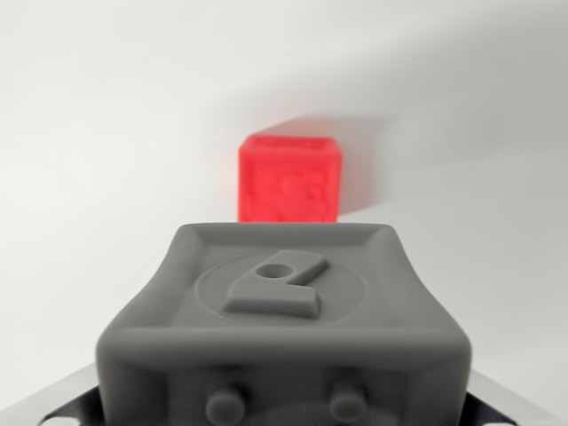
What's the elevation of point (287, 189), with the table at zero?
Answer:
Approximately 0.050 meters
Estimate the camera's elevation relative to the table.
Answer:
Approximately 0.279 meters
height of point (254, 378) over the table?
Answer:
Approximately 0.219 meters
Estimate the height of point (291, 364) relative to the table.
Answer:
Approximately 0.220 meters
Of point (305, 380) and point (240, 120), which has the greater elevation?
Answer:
Point (305, 380)
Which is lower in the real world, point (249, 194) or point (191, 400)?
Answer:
Point (249, 194)
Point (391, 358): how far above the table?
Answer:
Approximately 0.218 meters
